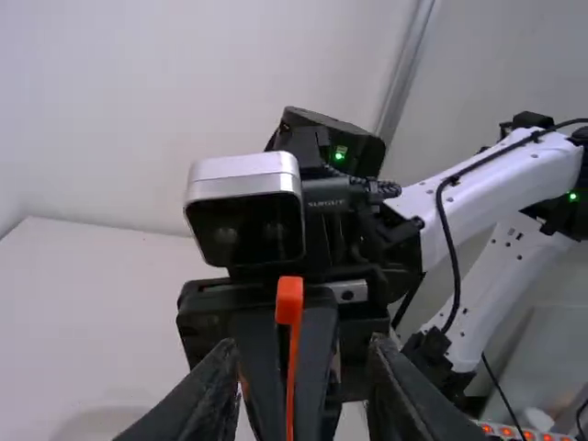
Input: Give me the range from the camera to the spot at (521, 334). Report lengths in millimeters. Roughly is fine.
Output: 1289 mm
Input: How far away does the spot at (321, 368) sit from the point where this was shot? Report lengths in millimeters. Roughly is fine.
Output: 133 mm
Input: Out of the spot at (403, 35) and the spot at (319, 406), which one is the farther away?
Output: The spot at (403, 35)
